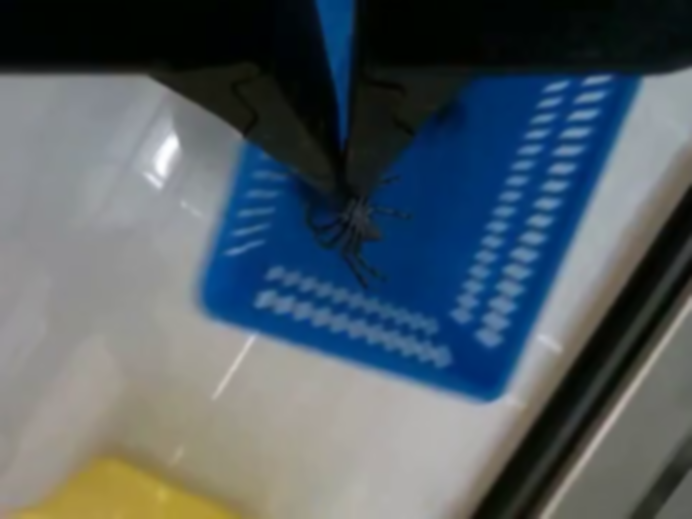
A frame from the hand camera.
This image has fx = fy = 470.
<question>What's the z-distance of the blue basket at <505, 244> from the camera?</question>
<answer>~19.2 centimetres</answer>
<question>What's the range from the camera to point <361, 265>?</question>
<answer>~20.8 centimetres</answer>
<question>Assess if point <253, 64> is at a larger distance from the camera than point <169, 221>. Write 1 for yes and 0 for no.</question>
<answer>0</answer>
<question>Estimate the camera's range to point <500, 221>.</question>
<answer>~19.9 centimetres</answer>
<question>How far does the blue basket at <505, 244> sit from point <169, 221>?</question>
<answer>~14.3 centimetres</answer>
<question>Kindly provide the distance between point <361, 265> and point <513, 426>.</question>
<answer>~11.8 centimetres</answer>
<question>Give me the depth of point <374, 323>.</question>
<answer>~18.9 centimetres</answer>
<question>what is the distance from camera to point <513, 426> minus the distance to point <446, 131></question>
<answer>~3.3 centimetres</answer>
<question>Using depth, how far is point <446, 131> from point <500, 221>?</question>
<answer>~4.6 centimetres</answer>
